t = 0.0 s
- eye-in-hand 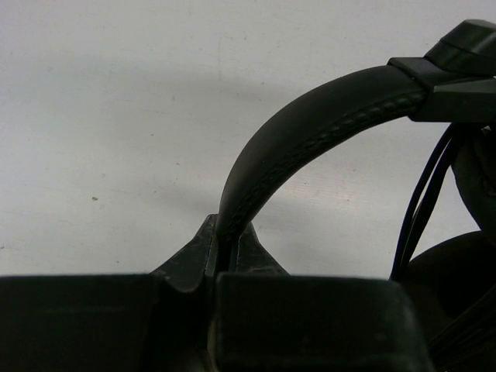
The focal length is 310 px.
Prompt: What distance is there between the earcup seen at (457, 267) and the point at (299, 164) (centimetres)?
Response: 12.3 cm

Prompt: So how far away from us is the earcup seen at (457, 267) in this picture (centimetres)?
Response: 15.6 cm

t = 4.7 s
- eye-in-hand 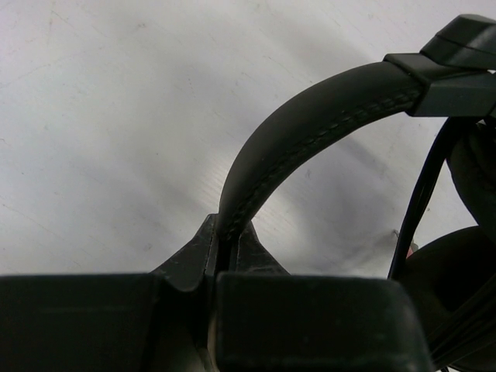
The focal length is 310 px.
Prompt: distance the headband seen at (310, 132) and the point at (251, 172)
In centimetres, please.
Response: 2.3 cm

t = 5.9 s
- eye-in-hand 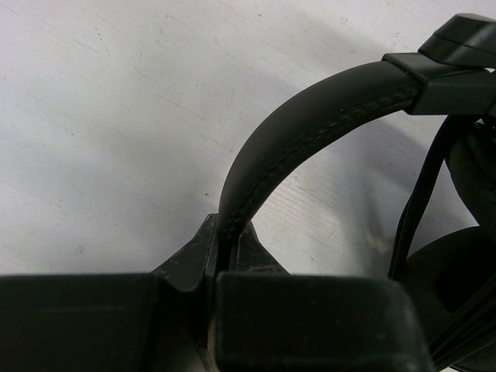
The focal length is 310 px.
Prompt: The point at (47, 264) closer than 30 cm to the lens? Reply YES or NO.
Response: YES

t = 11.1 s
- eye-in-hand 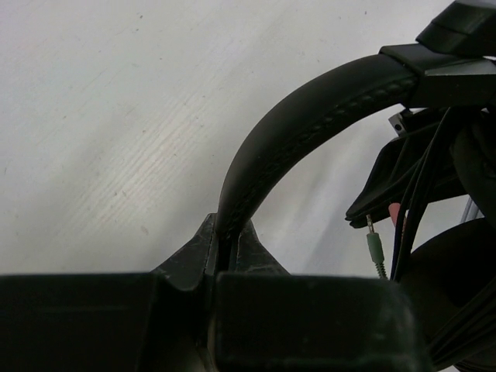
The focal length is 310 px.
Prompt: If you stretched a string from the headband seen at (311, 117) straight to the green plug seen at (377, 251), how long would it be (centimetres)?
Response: 15.6 cm

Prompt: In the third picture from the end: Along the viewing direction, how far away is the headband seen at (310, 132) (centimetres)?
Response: 9.1 cm

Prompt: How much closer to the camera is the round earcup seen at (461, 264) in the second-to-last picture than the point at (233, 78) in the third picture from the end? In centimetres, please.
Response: 6.0 cm

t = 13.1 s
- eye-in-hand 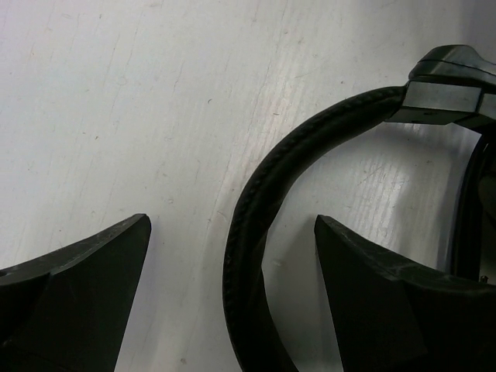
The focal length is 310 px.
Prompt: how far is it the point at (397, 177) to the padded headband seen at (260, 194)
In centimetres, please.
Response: 7.5 cm

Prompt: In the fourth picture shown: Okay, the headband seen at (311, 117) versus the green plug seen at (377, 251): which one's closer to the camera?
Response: the headband

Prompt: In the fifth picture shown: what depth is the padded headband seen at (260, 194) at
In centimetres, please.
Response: 12.2 cm

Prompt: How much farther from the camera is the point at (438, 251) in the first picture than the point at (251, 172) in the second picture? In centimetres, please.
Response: 6.7 cm

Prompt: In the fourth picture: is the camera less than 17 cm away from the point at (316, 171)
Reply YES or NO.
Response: NO

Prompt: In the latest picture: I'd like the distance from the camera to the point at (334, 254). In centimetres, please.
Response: 11.9 cm

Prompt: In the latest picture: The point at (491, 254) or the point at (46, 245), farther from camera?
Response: the point at (46, 245)

